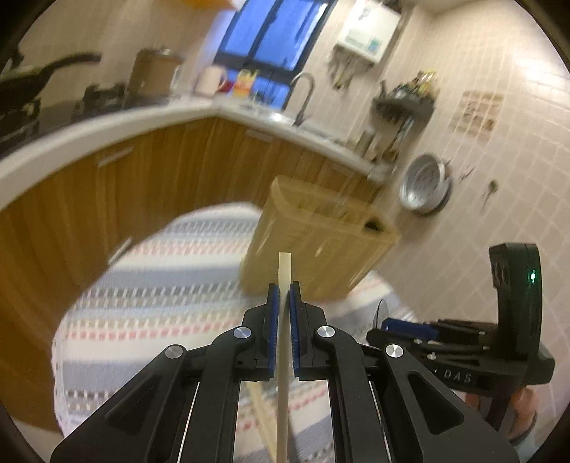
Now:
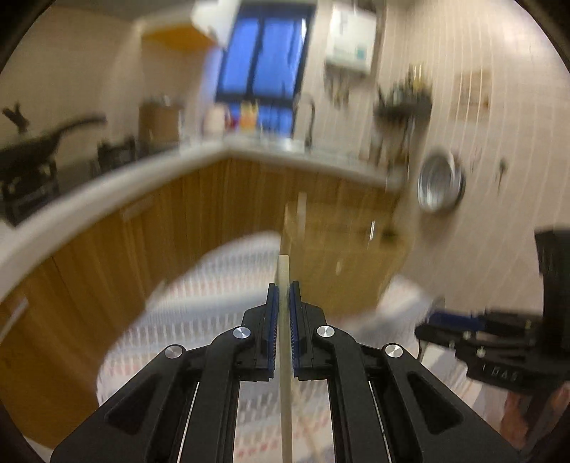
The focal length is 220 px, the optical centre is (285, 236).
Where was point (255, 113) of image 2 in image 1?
[251, 82]
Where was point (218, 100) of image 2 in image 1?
[216, 62]
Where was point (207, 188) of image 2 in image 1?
[189, 147]
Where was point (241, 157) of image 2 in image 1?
[229, 121]
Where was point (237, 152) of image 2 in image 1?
[226, 116]
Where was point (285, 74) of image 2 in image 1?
[290, 50]
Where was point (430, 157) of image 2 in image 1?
[420, 159]
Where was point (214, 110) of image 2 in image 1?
[212, 71]
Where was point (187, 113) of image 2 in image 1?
[183, 69]
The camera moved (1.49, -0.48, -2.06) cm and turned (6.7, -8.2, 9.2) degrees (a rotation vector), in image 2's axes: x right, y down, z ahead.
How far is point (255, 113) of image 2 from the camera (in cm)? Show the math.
In image 1: (251, 82)
Lens distortion: too large to triangulate
Depth ≈ 153.9 cm
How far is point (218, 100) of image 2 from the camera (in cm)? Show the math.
In image 1: (216, 62)
Lens distortion: too large to triangulate
Depth ≈ 152.1 cm
